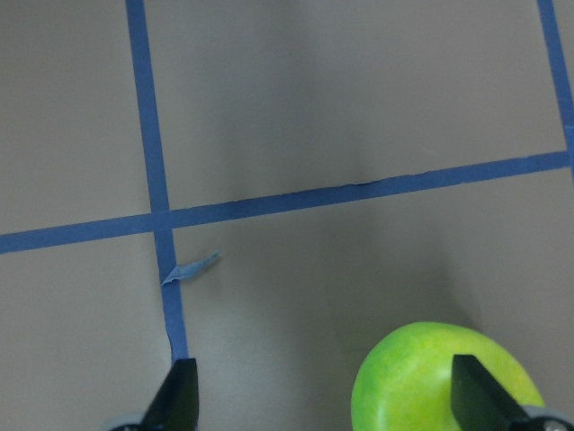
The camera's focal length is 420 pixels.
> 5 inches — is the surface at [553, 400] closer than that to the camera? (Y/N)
N
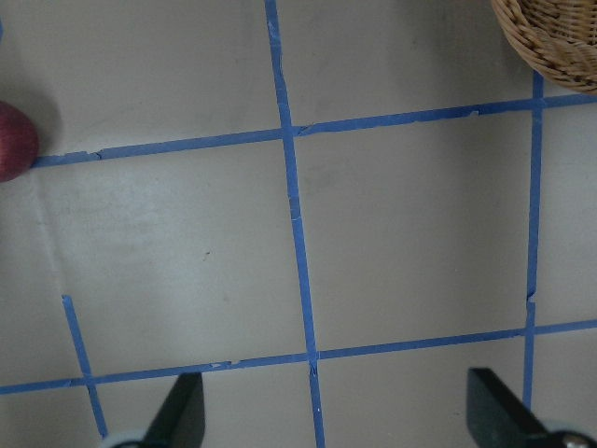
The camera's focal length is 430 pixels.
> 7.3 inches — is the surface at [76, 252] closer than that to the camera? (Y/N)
N
